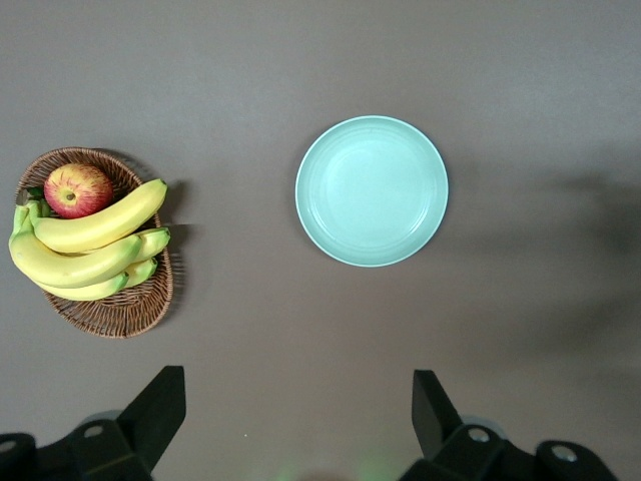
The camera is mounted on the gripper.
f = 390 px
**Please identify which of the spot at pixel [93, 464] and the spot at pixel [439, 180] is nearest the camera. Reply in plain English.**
In this photo, of the spot at pixel [93, 464] and the spot at pixel [439, 180], the one closer to the camera is the spot at pixel [93, 464].

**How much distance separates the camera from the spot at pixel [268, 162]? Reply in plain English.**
From where the picture was taken, the spot at pixel [268, 162] is about 52.8 cm away.

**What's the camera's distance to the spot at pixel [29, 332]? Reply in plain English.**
The spot at pixel [29, 332] sits 62.2 cm from the camera.

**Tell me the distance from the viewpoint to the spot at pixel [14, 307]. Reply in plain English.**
Relative to the camera, the spot at pixel [14, 307] sits at a depth of 61.1 cm.

